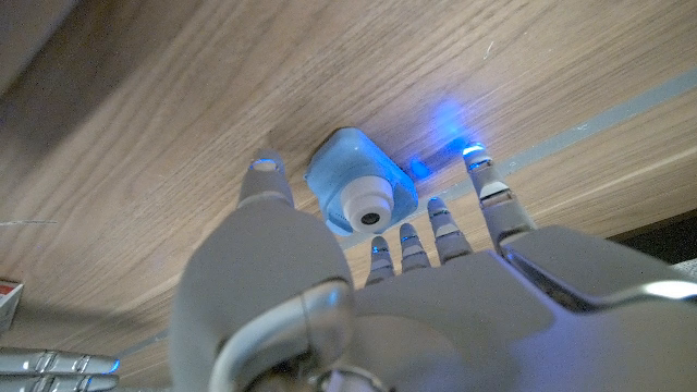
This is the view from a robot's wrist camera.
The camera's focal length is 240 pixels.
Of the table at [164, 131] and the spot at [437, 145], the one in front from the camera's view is the table at [164, 131].
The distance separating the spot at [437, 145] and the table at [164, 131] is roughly 18.4 centimeters.
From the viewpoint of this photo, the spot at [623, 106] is 17.8 centimeters away.
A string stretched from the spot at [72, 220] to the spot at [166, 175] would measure 9.7 centimeters.
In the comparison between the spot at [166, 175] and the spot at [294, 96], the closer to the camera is the spot at [294, 96].
